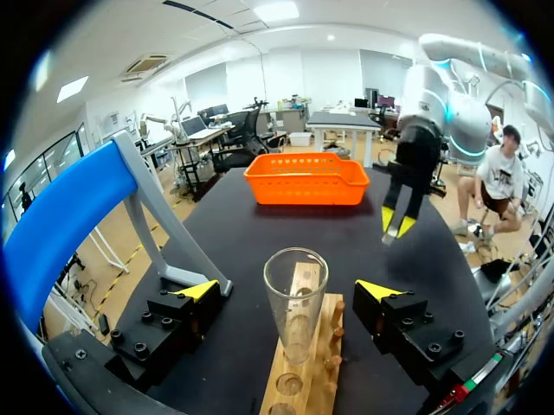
Q: How far is the orange bin at (304,178) away from the spot at pixel (344,296)?
A) 162 mm
B) 67 mm
C) 253 mm
D) 104 mm
A: C)
Q: How far is the spot at pixel (228,110) away from the spot at pixel (234,98)?
A) 420 mm
B) 885 mm
C) 610 mm
D) 289 mm
A: A)
Q: How far is the spot at pixel (207,175) away from the spot at pixel (148,245)?
A) 3318 mm
B) 2331 mm
A: B)
Q: How far is the spot at pixel (184,229) away from the spot at pixel (210,238)?
A) 179 mm
B) 351 mm
A: A)
Q: Which is at less depth: the spot at pixel (207,175) or the orange bin at (304,178)?
A) the orange bin at (304,178)
B) the spot at pixel (207,175)
A: A)
Q: For this photo, is the spot at pixel (184,229) or the spot at pixel (344,296) closer to the camera?
A) the spot at pixel (184,229)
B) the spot at pixel (344,296)
A: A)
Q: quick check: the spot at pixel (148,245) or the spot at pixel (234,98) closer to cam?
A) the spot at pixel (148,245)
B) the spot at pixel (234,98)
A: A)
